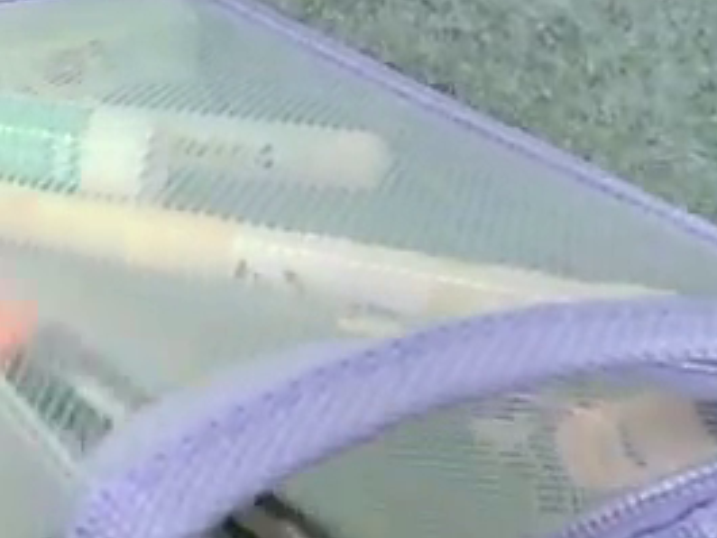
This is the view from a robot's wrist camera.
Which object has the greater depth, point (277, 217) or point (556, 90)?

Point (556, 90)

How far from the camera would you say point (236, 136) is (millimeters)?

About 233 millimeters

Estimate how far point (33, 150) lies from point (150, 60) in the physical scene. Report lengths in millimeters.

About 47 millimeters

